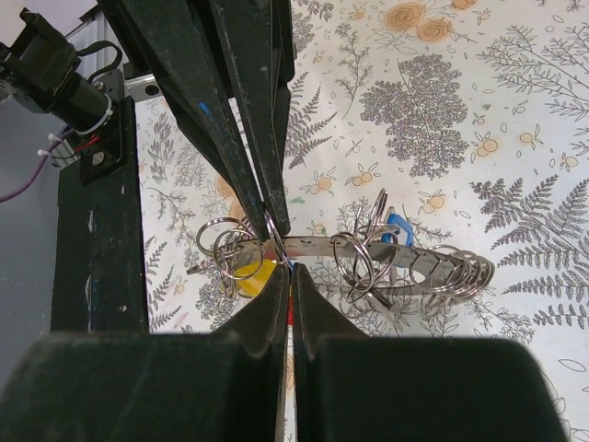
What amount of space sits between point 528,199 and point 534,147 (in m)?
0.042

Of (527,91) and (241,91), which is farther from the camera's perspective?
(527,91)

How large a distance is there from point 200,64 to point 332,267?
198 millimetres

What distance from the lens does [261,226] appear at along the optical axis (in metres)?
0.133

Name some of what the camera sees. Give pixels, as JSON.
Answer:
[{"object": "keyring", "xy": [368, 250]}, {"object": "blue key", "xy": [398, 229]}, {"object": "yellow key", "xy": [253, 277]}, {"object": "red key", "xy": [290, 318]}]

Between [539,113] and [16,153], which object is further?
[16,153]

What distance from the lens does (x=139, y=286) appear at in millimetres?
355

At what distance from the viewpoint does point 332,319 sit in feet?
0.286

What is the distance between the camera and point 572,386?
199 millimetres

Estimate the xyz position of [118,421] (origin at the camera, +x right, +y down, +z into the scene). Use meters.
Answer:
(-0.014, 0.016, 0.029)

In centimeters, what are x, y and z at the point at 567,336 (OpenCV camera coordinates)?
(15.9, 6.5, 20.8)

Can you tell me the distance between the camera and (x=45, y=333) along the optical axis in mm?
377

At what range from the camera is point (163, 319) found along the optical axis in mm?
325

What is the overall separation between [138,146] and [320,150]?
24.6cm

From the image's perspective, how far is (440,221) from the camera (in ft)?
0.868

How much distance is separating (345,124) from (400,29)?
120mm

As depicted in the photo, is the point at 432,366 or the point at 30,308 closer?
the point at 432,366

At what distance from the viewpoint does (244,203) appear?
0.423ft
